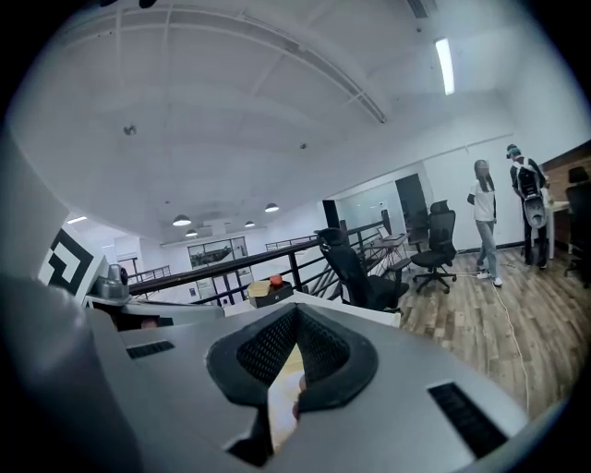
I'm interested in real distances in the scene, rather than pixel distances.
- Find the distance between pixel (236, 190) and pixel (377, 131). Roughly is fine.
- 489 centimeters
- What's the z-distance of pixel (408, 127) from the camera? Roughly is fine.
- 221 centimeters
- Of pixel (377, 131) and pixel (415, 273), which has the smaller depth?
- pixel (415, 273)
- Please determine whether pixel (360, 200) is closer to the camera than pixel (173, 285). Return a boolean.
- false
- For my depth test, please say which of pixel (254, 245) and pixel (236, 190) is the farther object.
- pixel (254, 245)
